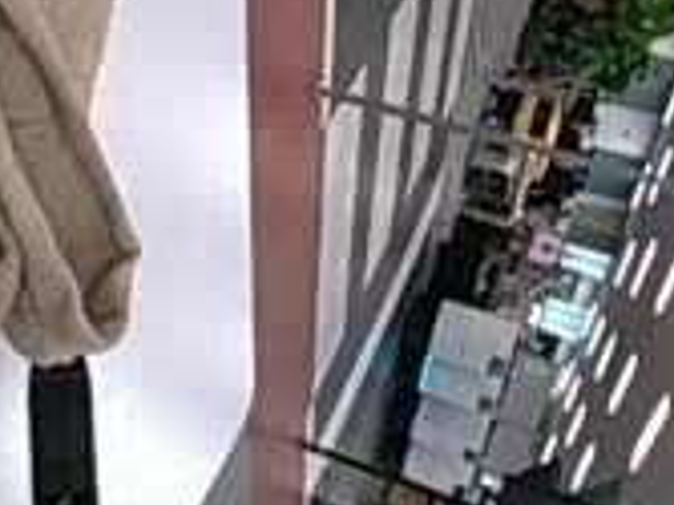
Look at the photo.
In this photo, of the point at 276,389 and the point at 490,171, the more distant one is the point at 490,171.
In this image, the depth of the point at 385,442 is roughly 799 cm.
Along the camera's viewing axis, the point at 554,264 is 867 cm out.
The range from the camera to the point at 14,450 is 46 cm.
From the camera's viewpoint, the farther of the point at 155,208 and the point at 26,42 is the point at 155,208.
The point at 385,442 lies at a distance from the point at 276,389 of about 370 cm.
